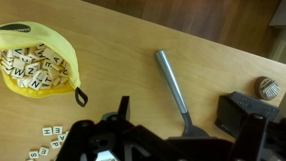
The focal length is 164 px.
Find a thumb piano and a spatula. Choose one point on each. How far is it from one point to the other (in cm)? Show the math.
Thumb piano: pixel (267, 88), depth ≈ 42.7 cm
Spatula: pixel (172, 82), depth ≈ 37.7 cm
Difference across the image ≈ 25.6 cm
Depth difference = 42.7 - 37.7 = 5.0 cm
Straight-line distance = sqrt(difference across the image^2 + depth difference^2) = sqrt(25.6^2 + 5.0^2) = 26.1 cm
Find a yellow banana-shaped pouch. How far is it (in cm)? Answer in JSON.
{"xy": [59, 40], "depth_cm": 29.6}
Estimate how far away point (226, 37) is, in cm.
123.0
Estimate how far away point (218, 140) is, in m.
0.096
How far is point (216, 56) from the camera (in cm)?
39.9
